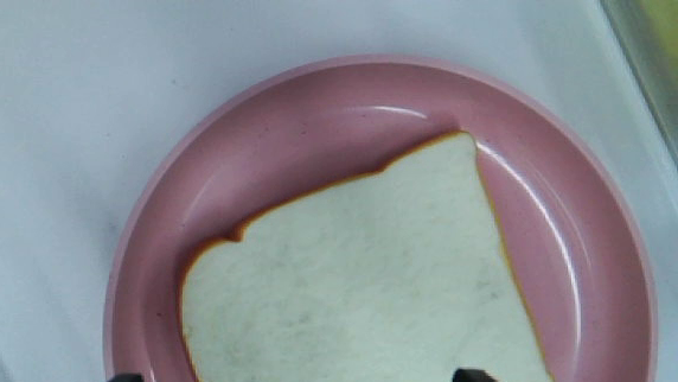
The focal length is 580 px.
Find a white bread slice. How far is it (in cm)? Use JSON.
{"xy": [331, 325], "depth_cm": 22.1}
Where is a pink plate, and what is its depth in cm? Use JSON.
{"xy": [320, 123], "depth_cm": 23.7}
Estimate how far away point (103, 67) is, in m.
0.238
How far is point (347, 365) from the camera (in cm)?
22.0
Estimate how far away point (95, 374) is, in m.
0.239
